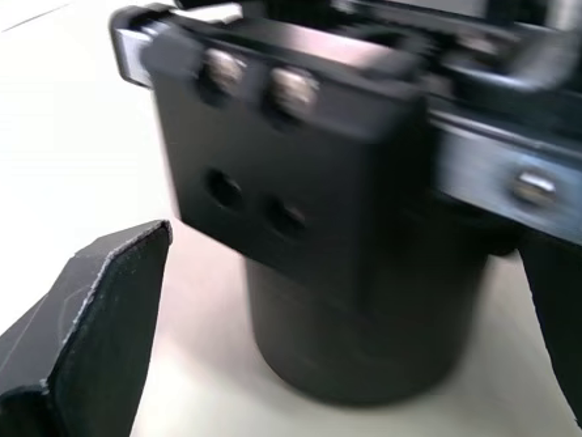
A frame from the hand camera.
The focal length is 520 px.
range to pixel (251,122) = 6.6cm
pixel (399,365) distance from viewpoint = 9.6cm
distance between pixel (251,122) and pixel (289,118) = 0.5cm
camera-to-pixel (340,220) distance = 6.6cm
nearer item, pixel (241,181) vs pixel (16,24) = pixel (241,181)
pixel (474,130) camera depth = 6.3cm
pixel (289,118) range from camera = 6.4cm
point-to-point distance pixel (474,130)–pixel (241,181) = 3.1cm
